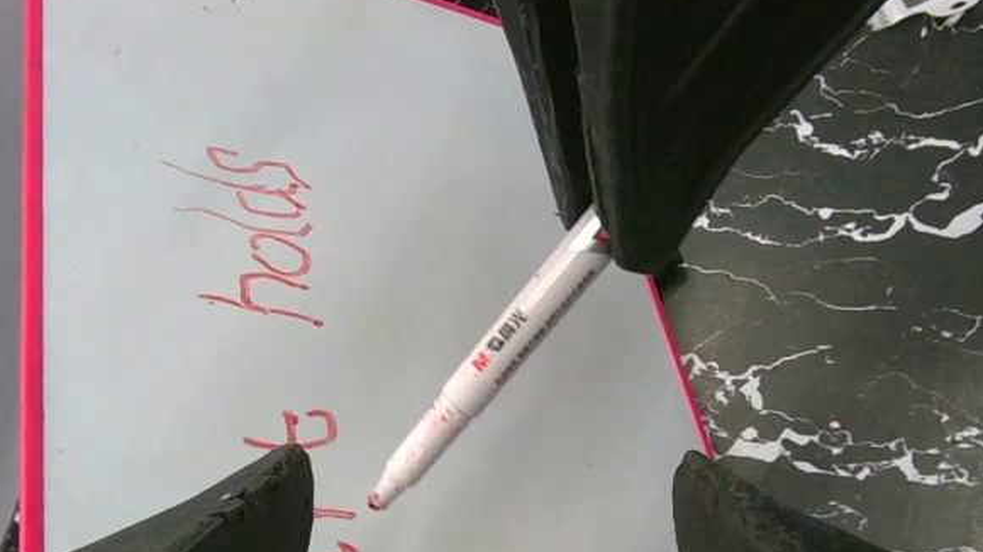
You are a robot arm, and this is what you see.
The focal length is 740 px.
Input: Would the whiteboard near column 273, row 99 get closer to the centre if the camera's view shifted left?
Output: yes
Input: Turning the photo upside down by spinning it 180 degrees, on which side would the whiteboard near column 273, row 99 appear, left or right?
Output: right
